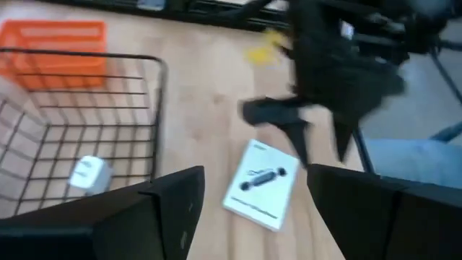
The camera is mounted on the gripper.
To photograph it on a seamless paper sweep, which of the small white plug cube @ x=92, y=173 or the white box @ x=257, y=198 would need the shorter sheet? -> the small white plug cube
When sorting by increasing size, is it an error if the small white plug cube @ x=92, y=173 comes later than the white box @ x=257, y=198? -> yes
